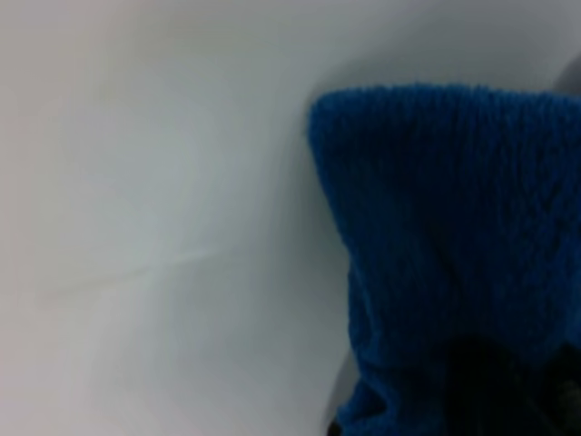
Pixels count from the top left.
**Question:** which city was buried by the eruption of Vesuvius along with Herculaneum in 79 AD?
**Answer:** Pompeii was buried in that eruption.

**Question:** What distance separates the blue rag located at 454,246 from the camera?
**Answer:** Approx. 10.9 cm.

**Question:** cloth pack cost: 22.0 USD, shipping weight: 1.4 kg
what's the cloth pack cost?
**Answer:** 22.0 USD

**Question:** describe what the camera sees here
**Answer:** A fuzzy dark blue cloth lies on a plain whitish surface, with a dark shadowy area at the bottom right.

**Question:** In this picture, how far from the camera is the spot at pixel 110,278?
**Answer:** Approx. 12.2 cm.

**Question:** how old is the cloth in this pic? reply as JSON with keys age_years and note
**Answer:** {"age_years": null, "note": "can't tell the cloth's age from a photo"}

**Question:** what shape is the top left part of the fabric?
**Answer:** It's a rounded corner, with a fairly straight edge running off to the right.

